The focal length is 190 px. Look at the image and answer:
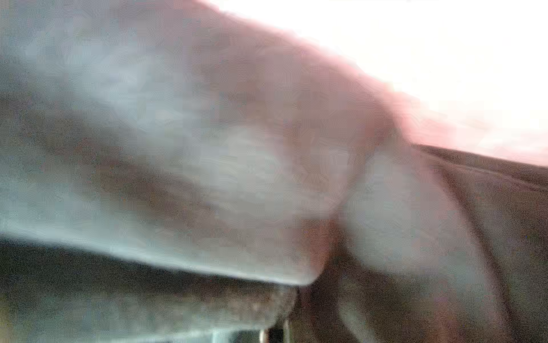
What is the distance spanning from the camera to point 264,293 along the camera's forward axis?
2.90 inches

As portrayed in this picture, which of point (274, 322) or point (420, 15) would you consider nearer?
point (274, 322)

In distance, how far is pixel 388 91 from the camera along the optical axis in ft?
0.591

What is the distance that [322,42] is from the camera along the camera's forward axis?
0.222 m

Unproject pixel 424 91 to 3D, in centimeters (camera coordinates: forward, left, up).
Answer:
(17.0, -13.6, 6.2)

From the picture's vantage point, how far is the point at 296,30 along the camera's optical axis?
23.9 centimetres

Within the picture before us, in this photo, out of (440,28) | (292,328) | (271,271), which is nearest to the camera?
(292,328)

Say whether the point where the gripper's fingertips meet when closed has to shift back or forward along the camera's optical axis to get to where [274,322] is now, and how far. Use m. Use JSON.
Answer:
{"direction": "back", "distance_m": 0.032}

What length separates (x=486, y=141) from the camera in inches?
5.67

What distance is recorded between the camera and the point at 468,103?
0.157 metres

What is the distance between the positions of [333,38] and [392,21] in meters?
0.060

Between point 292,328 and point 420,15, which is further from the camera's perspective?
point 420,15

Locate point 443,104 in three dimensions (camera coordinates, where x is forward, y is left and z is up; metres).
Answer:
(0.162, -0.146, 0.049)

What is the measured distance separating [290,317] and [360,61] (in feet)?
0.717

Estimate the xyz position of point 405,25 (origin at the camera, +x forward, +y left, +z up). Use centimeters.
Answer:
(19.7, -13.8, 13.5)

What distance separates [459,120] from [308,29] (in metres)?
0.181

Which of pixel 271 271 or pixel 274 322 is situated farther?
pixel 271 271

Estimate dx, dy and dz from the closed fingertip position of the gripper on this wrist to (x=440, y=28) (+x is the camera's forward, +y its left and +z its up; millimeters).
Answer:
(90, -164, 174)

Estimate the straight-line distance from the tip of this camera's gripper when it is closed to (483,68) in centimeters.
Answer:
23.2

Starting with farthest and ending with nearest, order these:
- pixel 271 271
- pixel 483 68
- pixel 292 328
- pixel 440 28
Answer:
pixel 440 28 > pixel 483 68 > pixel 271 271 > pixel 292 328

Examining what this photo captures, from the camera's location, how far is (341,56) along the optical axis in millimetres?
208

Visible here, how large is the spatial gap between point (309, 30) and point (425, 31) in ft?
0.386

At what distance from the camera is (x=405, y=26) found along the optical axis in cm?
19.6

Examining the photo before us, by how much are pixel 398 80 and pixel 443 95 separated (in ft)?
0.123

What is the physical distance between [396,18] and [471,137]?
0.453ft

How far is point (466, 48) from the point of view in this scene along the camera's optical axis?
172 millimetres
